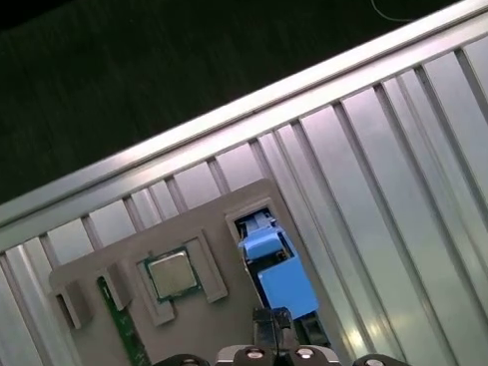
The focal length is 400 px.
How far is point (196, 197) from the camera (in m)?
0.337
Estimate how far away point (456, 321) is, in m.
0.335
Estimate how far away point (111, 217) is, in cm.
33.6
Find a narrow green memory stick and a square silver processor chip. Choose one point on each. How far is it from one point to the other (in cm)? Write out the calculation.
Narrow green memory stick: pixel (137, 353), depth ≈ 31.2 cm
Square silver processor chip: pixel (172, 273), depth ≈ 31.6 cm
Offset across the image ≈ 6.9 cm
Depth offset = 31.6 − 31.2 = 0.4 cm
Total distance = √(offset across the image² + depth offset²) = √(6.9² + 0.4²) = 6.9 cm
